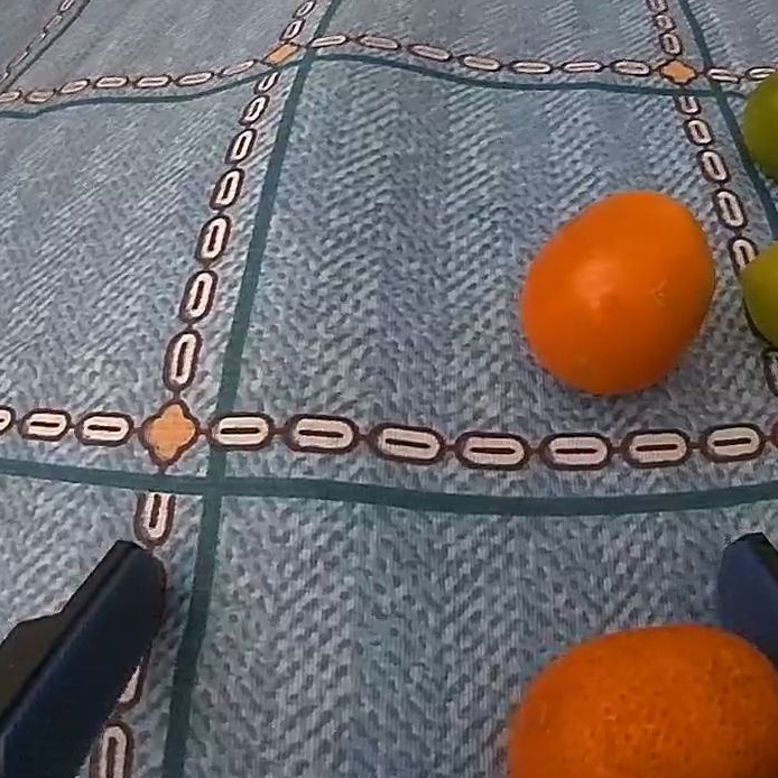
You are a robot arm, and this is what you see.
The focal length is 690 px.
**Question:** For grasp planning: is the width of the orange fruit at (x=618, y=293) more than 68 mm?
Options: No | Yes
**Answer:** No

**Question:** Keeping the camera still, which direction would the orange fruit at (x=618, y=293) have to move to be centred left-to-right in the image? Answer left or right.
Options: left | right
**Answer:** left

